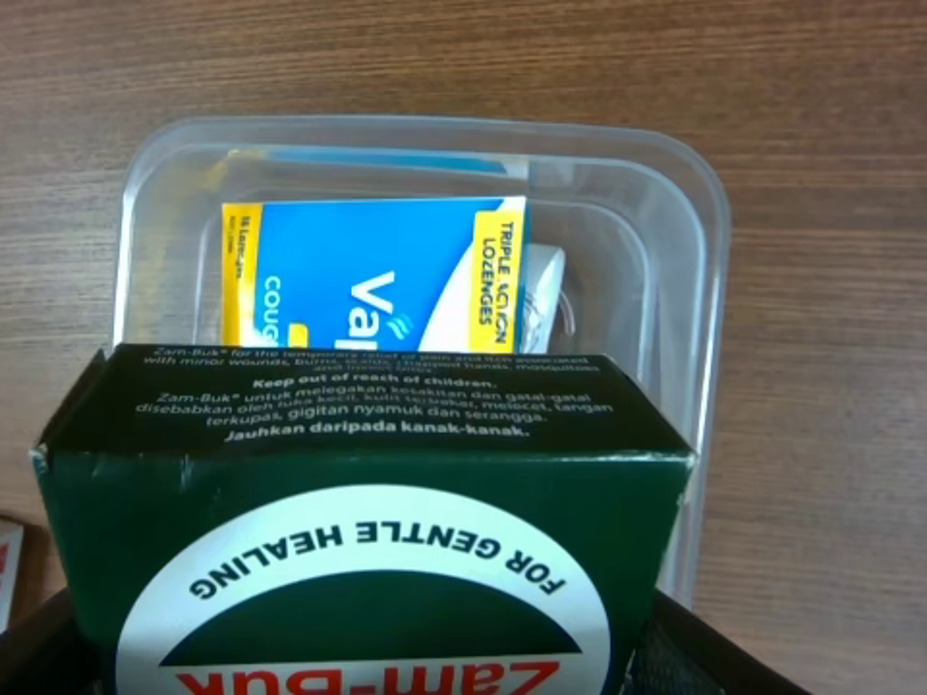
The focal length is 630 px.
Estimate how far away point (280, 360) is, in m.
0.075
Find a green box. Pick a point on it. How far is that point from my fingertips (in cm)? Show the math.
Where the fingertips would meet: at (375, 575), depth ≈ 9.5 cm
Green box: at (358, 522), depth ≈ 6.2 cm
Forward = object depth - fingertip depth = 6.2 - 9.5 = -3.3 cm
Right of the fingertips ≈ -0.2 cm
Down from the fingertips ≈ -1.7 cm
Straight-line distance = √(forward² + right² + down²) = √((-3.3)² + (-0.2)² + (-1.7)²) = 3.7 cm
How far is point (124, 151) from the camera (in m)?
0.258
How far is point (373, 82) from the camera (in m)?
0.239
